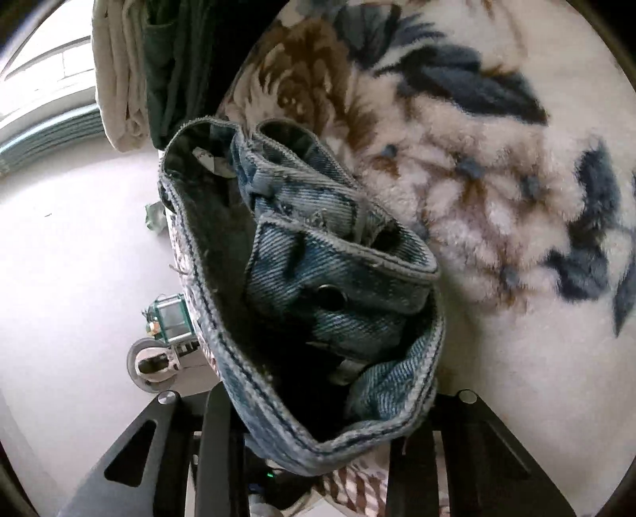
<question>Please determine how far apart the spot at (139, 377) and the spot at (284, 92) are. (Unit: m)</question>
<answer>about 2.145 m</answer>
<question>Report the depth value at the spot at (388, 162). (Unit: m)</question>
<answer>about 0.092 m</answer>
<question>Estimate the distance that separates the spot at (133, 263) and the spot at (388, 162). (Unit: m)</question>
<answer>about 2.118 m</answer>
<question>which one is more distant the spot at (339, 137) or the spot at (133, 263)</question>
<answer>the spot at (133, 263)</answer>
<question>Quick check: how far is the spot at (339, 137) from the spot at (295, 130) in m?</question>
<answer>about 0.023 m</answer>
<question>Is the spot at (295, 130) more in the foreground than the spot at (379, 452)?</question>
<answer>yes</answer>
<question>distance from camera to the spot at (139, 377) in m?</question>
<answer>about 1.439 m</answer>
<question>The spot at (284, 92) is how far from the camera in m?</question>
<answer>about 0.132 m</answer>
